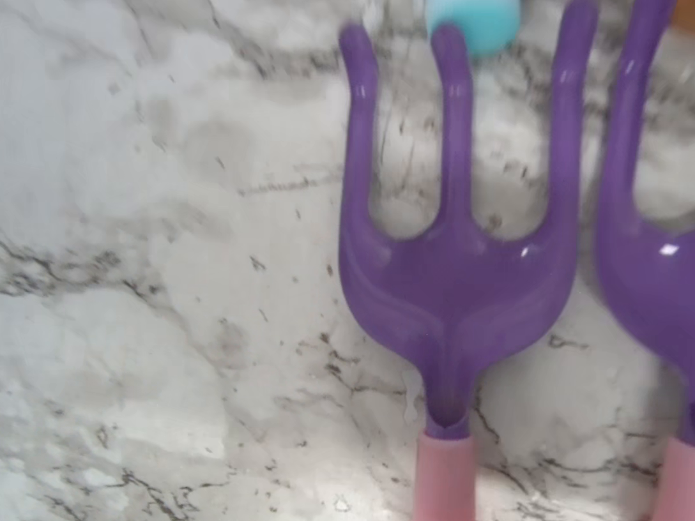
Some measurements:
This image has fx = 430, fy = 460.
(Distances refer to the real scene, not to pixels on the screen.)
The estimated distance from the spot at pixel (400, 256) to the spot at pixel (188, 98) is 3.6 inches.
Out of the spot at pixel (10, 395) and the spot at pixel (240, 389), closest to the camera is the spot at pixel (240, 389).
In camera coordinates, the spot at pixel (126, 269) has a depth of 6.6 inches.
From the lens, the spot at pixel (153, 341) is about 6.4 inches away.
